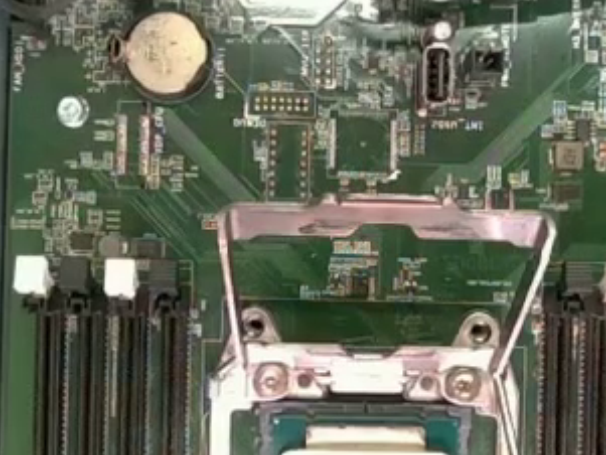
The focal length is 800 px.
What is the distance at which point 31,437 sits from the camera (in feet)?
0.650

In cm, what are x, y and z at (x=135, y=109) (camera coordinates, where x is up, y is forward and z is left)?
(2.9, 20.0, 4.1)

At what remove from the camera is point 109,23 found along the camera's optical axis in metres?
0.201

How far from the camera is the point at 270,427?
7.57 inches

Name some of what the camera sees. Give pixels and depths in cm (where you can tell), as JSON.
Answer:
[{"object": "green motherboard", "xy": [351, 141], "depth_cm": 19.9}, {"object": "metal retention plate", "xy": [381, 224]}]

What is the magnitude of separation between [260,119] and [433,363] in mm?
74

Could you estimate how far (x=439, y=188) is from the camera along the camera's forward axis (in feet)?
0.651

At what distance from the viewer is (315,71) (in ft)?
0.654

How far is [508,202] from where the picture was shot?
0.198 metres

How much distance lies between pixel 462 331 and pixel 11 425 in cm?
11.3

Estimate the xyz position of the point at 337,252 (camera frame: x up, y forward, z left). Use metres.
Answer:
(-0.006, 0.198, -0.009)

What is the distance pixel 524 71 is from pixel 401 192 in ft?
0.142

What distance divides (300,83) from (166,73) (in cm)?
3.3

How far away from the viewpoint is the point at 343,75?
0.199 metres

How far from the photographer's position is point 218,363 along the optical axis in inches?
7.76
